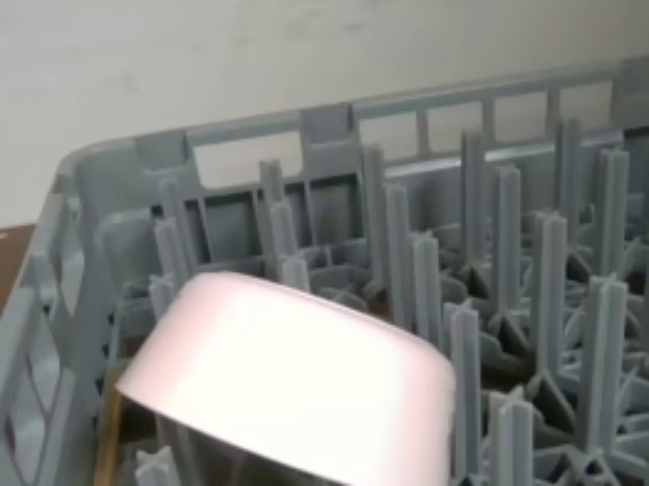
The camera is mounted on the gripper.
Q1. how long the pale pink bowl @ (278, 370) is? Reply in plain English.
A1. close to 100 mm

Q2. depth from camera for the pale pink bowl @ (278, 370)
Reply in plain English.
A2. Around 236 mm.

Q3. Quick check: width of the pale pink bowl @ (278, 370)? Reply in plain English.
A3. The pale pink bowl @ (278, 370): about 50 mm.

